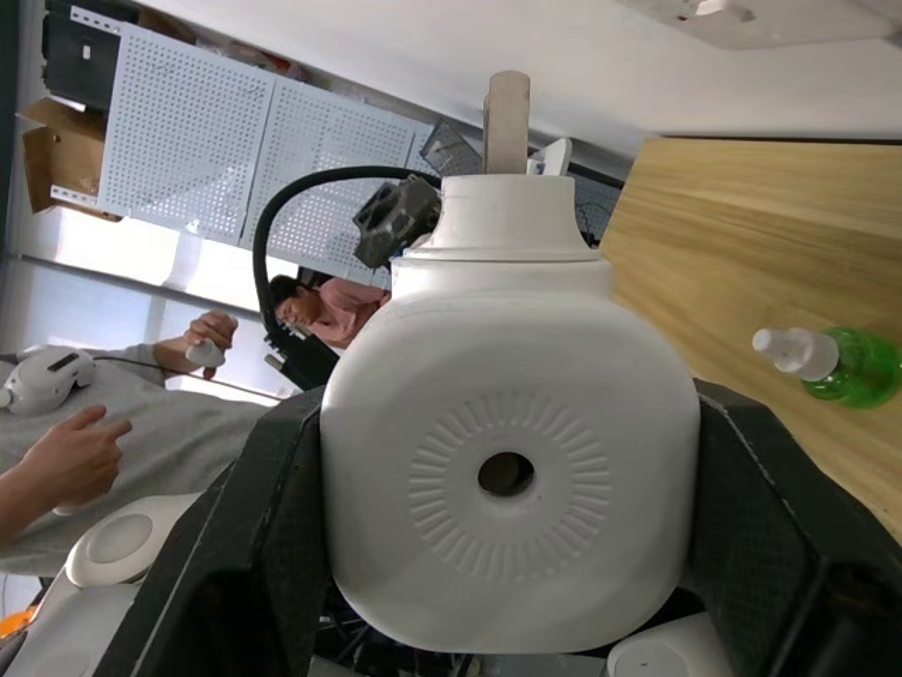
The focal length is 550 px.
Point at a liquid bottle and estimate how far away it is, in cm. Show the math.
Location: (843, 366)
Opposite edges: (827, 330), (827, 399)
Size in pixels = 399 - 330 = 69 px
Physical size ≈ 3.9 cm
Depth = focal length · physical size / size in pixels = 550 · 3.9 / 69 = 31.1 cm
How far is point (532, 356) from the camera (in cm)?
7.4
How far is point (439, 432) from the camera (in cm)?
7.7
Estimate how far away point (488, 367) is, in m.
0.075
